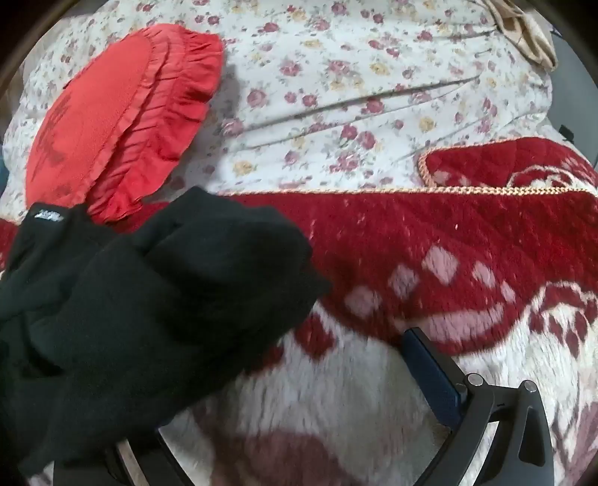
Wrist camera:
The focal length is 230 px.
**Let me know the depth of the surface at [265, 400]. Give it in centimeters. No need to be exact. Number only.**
8

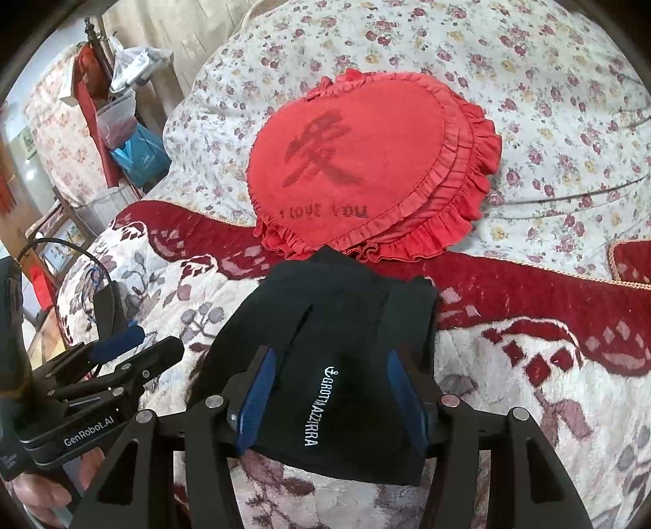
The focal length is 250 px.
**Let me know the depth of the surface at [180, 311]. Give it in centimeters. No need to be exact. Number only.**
33

